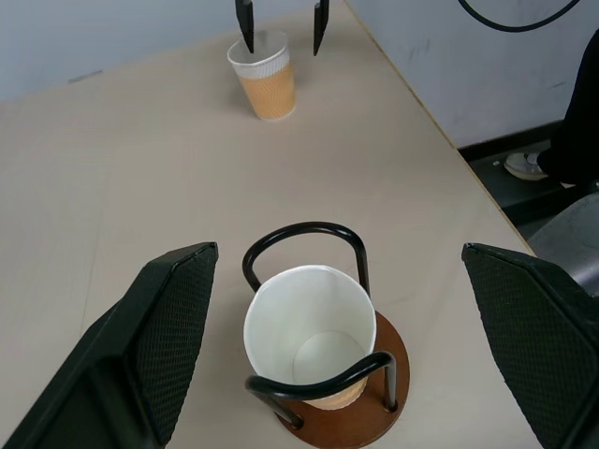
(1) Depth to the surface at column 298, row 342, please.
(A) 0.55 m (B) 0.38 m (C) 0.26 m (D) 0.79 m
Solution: (C)
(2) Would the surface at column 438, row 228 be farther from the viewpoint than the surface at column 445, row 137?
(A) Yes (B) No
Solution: (B)
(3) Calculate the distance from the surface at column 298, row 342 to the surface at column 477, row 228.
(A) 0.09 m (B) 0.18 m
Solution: (B)
